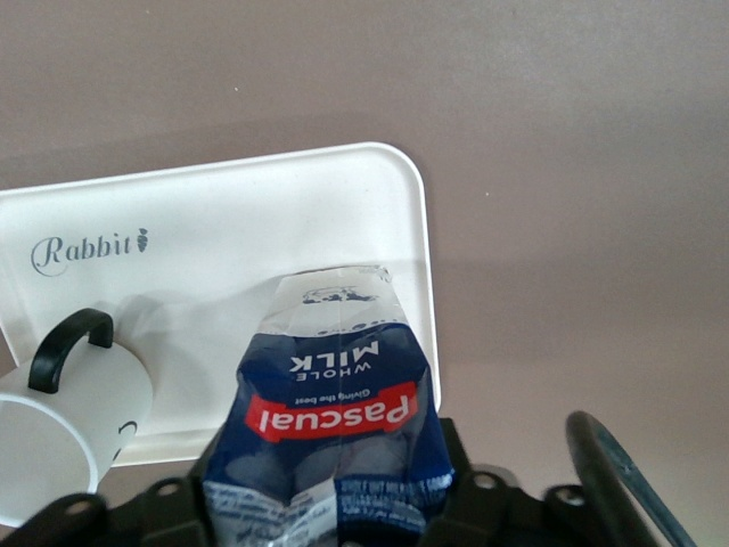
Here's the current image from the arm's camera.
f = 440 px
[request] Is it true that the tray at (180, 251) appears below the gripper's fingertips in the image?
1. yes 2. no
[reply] 2
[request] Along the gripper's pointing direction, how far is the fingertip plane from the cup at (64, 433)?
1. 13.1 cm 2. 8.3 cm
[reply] 2
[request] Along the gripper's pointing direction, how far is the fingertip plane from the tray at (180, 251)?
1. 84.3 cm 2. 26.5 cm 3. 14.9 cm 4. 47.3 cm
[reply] 3
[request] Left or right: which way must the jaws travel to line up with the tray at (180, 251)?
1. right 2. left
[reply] 2
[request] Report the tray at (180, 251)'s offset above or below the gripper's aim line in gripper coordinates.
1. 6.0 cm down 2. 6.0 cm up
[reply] 2
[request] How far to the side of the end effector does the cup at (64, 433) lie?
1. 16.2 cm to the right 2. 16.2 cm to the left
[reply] 2
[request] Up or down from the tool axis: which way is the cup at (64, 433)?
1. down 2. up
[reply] 1
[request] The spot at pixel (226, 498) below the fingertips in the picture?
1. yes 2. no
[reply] 1
